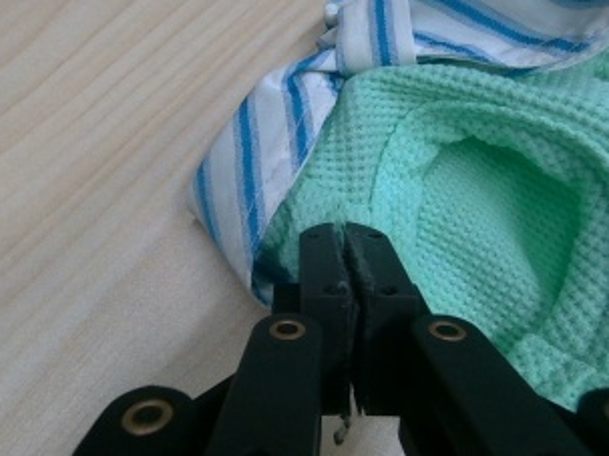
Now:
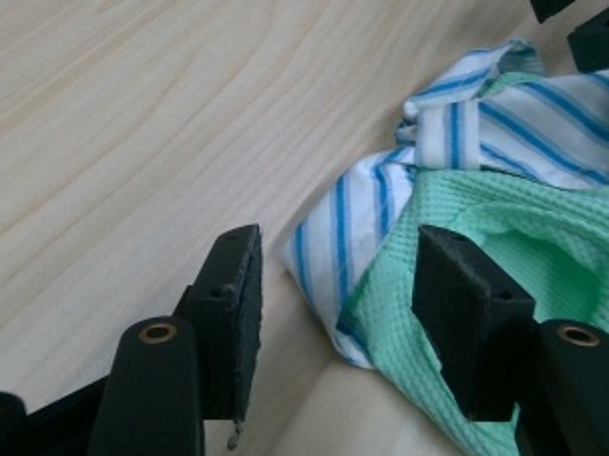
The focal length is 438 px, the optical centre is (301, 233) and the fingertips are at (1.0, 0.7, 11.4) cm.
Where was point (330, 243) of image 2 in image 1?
[235, 179]
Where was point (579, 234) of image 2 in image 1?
[543, 135]
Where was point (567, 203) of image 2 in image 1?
[526, 94]
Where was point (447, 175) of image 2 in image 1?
[376, 75]
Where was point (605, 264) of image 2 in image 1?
[581, 172]
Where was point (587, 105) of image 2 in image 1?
out of view
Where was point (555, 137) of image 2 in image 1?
[506, 7]
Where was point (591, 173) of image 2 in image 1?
[556, 42]
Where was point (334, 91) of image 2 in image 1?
[271, 1]
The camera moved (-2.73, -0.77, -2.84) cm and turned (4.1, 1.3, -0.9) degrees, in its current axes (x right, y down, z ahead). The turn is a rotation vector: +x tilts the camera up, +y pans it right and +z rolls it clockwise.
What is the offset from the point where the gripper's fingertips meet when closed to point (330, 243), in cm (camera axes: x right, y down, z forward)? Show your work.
In image 1: (235, 179)
Lens distortion: small
Corrected for the turn = (235, 179) rotated by (-4.1, -1.3, 0.9) degrees = (226, 209)
Parallax in x = 226 - 330 = -104 px
Pixels from centre = 226 - 301 = -75 px
Depth = (focal length * move right - pixels from centre * move ahead) / parallax = (438 * (-2.73) - (-75) * (-2.84)) / (-104) = (-1195.74 - 213) / (-104) = -1408.74 / (-104) = 13.5 cm
Right of the camera = (x - centre x) * depth / focal length = (330 - 301) * 13.5 / 438 = 0.9 cm
Down from the camera = (y - centre y) * depth / focal length = (243 - 233) * 13.5 / 438 = 0.3 cm
Offset = (right, down, depth) - fingertips = (0.9, 0.3, 13.5) - (1.0, 0.7, 11.4) = (-0.1, -0.4, 2.1) cm
Between the fingers? no
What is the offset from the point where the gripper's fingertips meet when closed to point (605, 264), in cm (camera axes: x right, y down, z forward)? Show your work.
In image 1: (581, 172)
Lens distortion: too large to triangulate
Depth by eye: about 12.7 cm
Right of the camera = (x - centre x) * depth / focal length = (605 - 301) * 12.7 / 438 = 8.8 cm
Down from the camera = (y - centre y) * depth / focal length = (264 - 233) * 12.7 / 438 = 0.9 cm
Offset = (right, down, depth) - fingertips = (8.8, 0.9, 12.7) - (1.0, 0.7, 11.4) = (7.8, 0.2, 1.3) cm
Between the fingers? no
